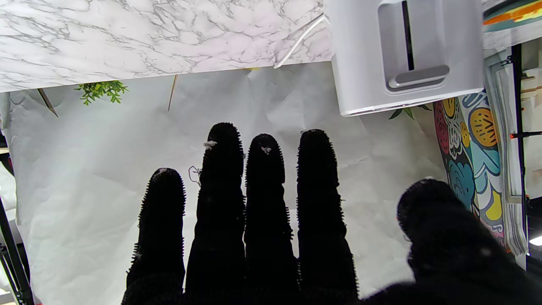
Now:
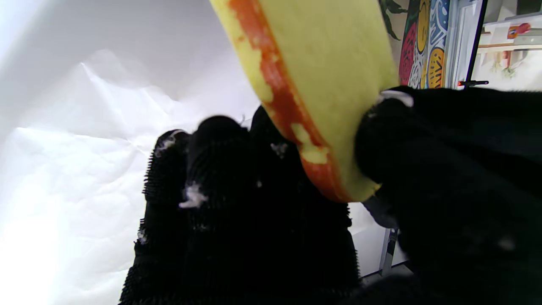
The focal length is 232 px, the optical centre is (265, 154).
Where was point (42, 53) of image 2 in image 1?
[184, 157]
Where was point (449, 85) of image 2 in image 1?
[505, 138]
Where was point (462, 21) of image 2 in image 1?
[499, 82]
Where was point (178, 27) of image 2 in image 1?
[268, 129]
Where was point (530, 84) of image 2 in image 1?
out of view
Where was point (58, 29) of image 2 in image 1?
[194, 141]
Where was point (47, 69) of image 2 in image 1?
[186, 167]
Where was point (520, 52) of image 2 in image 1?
out of view
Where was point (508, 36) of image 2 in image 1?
out of view
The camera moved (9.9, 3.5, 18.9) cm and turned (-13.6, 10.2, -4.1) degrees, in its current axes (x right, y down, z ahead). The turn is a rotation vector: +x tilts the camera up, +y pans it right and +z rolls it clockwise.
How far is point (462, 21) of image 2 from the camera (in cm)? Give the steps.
Same point in image 1: (499, 82)
Lens distortion: too large to triangulate
Depth ≈ 99.0 cm
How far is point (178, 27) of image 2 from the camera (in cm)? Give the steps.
Same point in image 1: (268, 129)
Lens distortion: small
Without the rotation = (268, 129) rotated by (13.6, -10.2, 4.1) degrees = (229, 69)
Parallax in x = 229 − 178 = 51 px
Pixels from centre = 229 − 265 = -36 px
Depth = (focal length × move right − pixels from centre × move ahead) / parallax = (232 × 9.9 − (-36) × 18.9) / 51 = (2296.8 − (-680.4)) / 51 = 2977.2 / 51 = 58.4 cm
